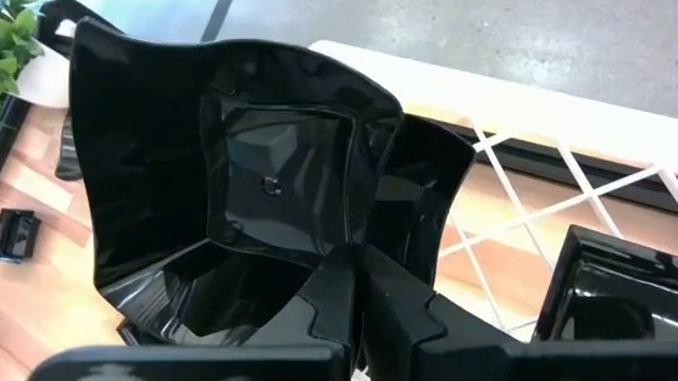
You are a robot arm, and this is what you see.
> how about point (371,68), is it farther than 4 inches from the camera
Yes
> What is the direct line distance between point (254,192) and point (371,68)? Reply in plain English.
Measured point to point, point (254,192) and point (371,68) are 3.4 inches apart.
> Say the depth of point (112,207). Reply in plain English.
Looking through the camera, point (112,207) is about 5.0 inches away.
> Is it point (404,375) or point (435,90) that's closer to the camera? Reply in plain English.
Of point (404,375) and point (435,90), the lower depth value goes to point (404,375).
> Which would the camera see as farther away: point (23,146) or point (254,192)? Reply in plain English.
Of the pair point (23,146) and point (254,192), the one farther out is point (23,146).
> Under 13 inches from the camera, point (590,250)?
Yes
> Could you work out the distance between point (404,375) and point (23,146)? Reply in plain English.
The distance from point (404,375) to point (23,146) is 24.1 inches.
